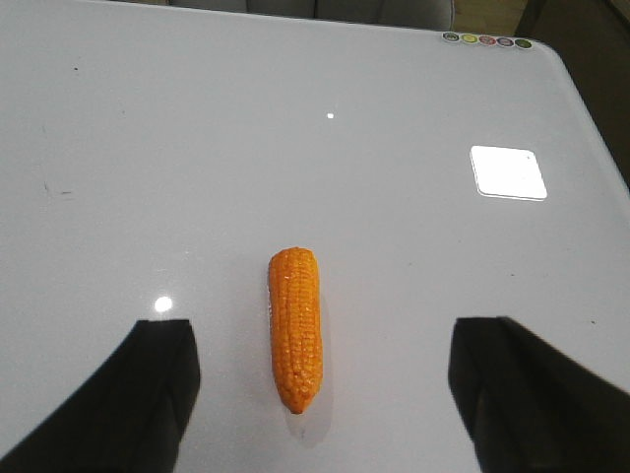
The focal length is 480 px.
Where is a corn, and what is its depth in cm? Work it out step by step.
Pixel: (293, 278)
Endpoints: (293, 248), (299, 413)
Apparent span = √((299 - 293)² + (413 - 248)²) = 165 px
True span ≈ 13.1 cm
Depth = focal length · true span / apparent span = 480 · 13.1 / 165 = 38.1 cm
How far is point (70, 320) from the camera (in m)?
0.403
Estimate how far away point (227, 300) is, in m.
0.428
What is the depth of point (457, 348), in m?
0.107
